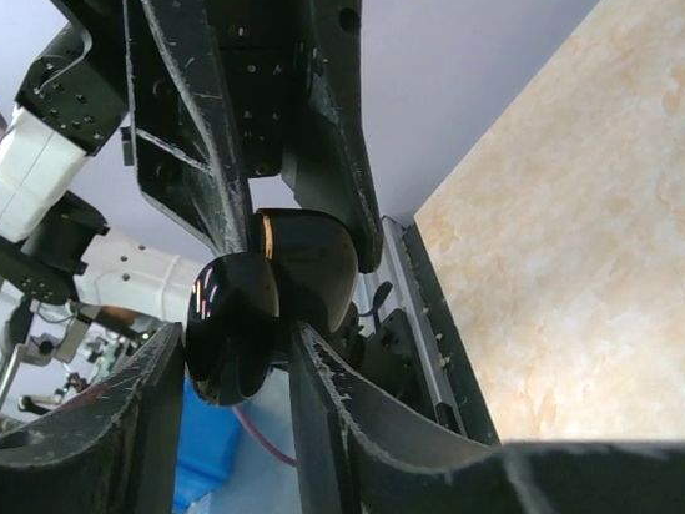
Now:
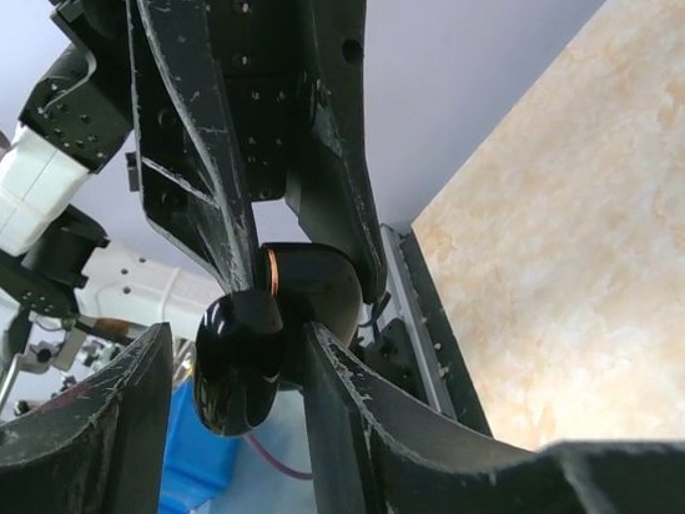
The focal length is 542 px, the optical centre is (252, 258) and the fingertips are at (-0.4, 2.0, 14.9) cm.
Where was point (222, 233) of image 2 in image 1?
[216, 201]
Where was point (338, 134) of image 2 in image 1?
[335, 102]
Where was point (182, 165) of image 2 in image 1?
[177, 136]
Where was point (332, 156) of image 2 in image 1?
[329, 125]
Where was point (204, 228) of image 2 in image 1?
[198, 200]
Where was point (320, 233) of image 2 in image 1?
[315, 203]
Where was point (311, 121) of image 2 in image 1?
[307, 93]
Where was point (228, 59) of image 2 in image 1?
[225, 30]
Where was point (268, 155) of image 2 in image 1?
[265, 130]
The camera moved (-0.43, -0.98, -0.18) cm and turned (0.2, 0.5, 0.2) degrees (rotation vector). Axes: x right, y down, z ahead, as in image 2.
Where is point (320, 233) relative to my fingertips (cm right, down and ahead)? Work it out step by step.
Match in image 1: (315, 203)
Lens distortion: small
Without the rotation = (315, 203) rotated by (-0.2, -0.5, -0.2) degrees = (310, 205)
Disparity in y = 205 − 233 = -28 px
Pixels from centre = 205 − 258 = -53 px
Depth = (focal length × move down − pixels from centre × move ahead) / disparity = (542 × (-0.98) − (-53) × (-0.18)) / (-28) = (-531.16 − 9.54) / (-28) = -540.7 / (-28) = 19.3 cm
Right of the camera = (x − centre x) × depth / focal length = (320 − 252) × 19.3 / 542 = 2.4 cm
Down from the camera = (y − centre y) × depth / focal length = (233 − 258) × 19.3 / 542 = -0.9 cm
From the fingertips = (right, down, depth) − fingertips = (2.4, -0.9, 19.3) − (-0.4, 2.0, 14.9) = (2.8, -2.9, 4.4) cm
If I closed now, would that point be between the fingertips? no
